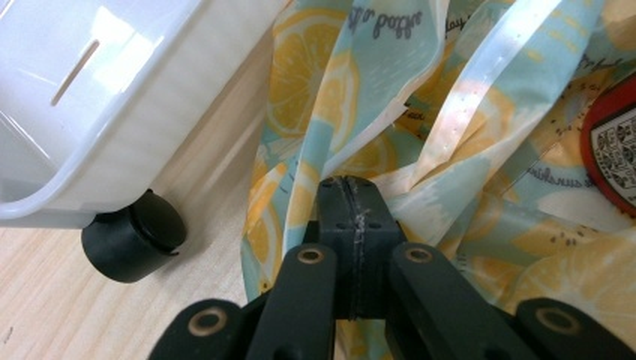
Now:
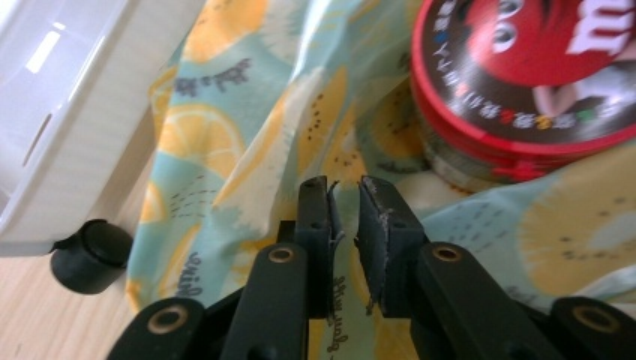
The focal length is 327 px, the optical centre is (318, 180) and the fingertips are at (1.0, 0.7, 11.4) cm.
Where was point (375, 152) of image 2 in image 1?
[528, 152]
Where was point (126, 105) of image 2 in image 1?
[232, 45]
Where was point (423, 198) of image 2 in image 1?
[585, 220]
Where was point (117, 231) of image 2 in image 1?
[167, 206]
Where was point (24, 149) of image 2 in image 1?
[53, 82]
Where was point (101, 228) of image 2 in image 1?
[151, 200]
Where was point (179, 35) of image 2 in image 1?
out of view
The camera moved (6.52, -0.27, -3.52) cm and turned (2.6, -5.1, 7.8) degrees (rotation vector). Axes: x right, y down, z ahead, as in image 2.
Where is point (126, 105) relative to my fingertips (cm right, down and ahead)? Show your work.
Match in image 1: (232, 45)
Lens distortion: small
With the camera's turn undone = (232, 45) rotated by (-2.6, 5.1, -7.8) degrees = (248, 75)
Shift in x = 248 - 126 = 122 px
Pixels from centre = 248 - 318 = -70 px
Depth = (focal length * move right - pixels from centre * move ahead) / shift = (327 * 6.52 - (-70) * (-3.52)) / 122 = (2132.04 - 246.4) / 122 = 1885.64 / 122 = 15.5 cm
Right of the camera = (x - centre x) * depth / focal length = (126 - 318) * 15.5 / 327 = -9.1 cm
Down from the camera = (y - centre y) * depth / focal length = (105 - 180) * 15.5 / 327 = -3.6 cm
Offset = (right, down, depth) - fingertips = (-9.1, -3.6, 15.5) - (1.0, 0.7, 11.4) = (-10.1, -4.3, 4.1) cm
Is that point where the fingertips would close? no
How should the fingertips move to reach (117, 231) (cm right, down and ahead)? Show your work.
Match in image 1: (167, 206)
Lens distortion: small
With the camera's turn undone = (167, 206) rotated by (-2.6, 5.1, -7.8) degrees = (206, 238)
Shift in x = 206 - 117 = 89 px
Pixels from centre = 206 - 318 = -112 px
Depth = (focal length * move right - pixels from centre * move ahead) / shift = (327 * 6.52 - (-112) * (-3.52)) / 89 = (2132.04 - 394.24) / 89 = 1737.8 / 89 = 19.5 cm
Right of the camera = (x - centre x) * depth / focal length = (117 - 318) * 19.5 / 327 = -12.0 cm
Down from the camera = (y - centre y) * depth / focal length = (231 - 180) * 19.5 / 327 = 3.0 cm
Offset = (right, down, depth) - fingertips = (-12.0, 3.0, 19.5) - (1.0, 0.7, 11.4) = (-13.0, 2.3, 8.1) cm
Is that point where the fingertips would close? no
